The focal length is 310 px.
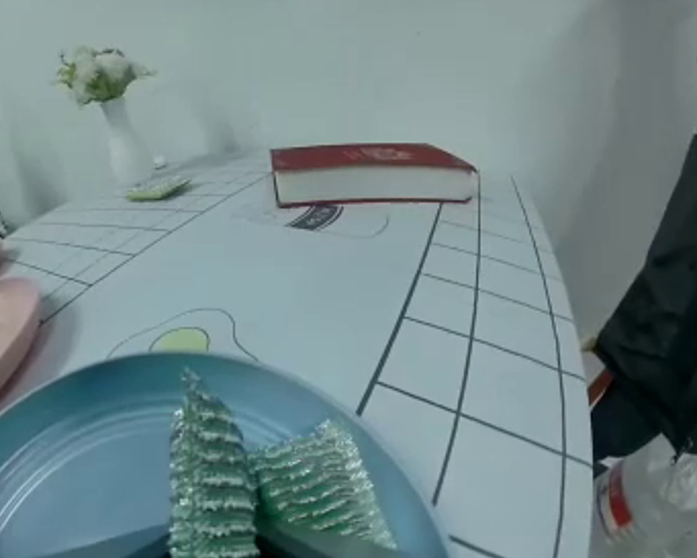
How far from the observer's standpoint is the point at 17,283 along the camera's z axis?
209mm

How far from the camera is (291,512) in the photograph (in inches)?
3.60

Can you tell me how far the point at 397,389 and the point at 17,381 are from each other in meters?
0.28

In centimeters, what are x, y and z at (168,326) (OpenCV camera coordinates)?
(-13.4, 3.1, 20.7)

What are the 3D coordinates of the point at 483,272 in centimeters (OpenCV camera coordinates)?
(12.5, -0.9, 30.8)

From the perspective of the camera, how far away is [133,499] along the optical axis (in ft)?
0.30

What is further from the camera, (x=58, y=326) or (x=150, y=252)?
(x=150, y=252)

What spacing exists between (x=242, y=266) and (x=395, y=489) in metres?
0.24

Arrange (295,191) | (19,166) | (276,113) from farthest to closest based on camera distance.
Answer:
(19,166)
(276,113)
(295,191)

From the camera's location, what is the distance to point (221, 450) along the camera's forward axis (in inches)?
2.55

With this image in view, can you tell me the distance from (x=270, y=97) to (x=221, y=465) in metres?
0.86

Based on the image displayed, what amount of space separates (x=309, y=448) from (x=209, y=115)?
0.95m

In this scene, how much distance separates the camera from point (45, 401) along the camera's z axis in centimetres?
10.3

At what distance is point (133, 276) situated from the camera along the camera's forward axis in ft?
0.88

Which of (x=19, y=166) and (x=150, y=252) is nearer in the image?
(x=150, y=252)

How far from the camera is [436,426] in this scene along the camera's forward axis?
16.1 cm

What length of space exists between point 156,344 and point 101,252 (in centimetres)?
24.0

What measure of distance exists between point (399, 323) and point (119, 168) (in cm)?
69.2

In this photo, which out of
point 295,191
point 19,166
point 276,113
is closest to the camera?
point 295,191

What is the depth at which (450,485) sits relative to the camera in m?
0.13

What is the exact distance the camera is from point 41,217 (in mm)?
521

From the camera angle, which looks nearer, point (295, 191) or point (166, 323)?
point (166, 323)

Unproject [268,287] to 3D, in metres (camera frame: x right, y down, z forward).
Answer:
(-0.065, 0.005, 0.257)
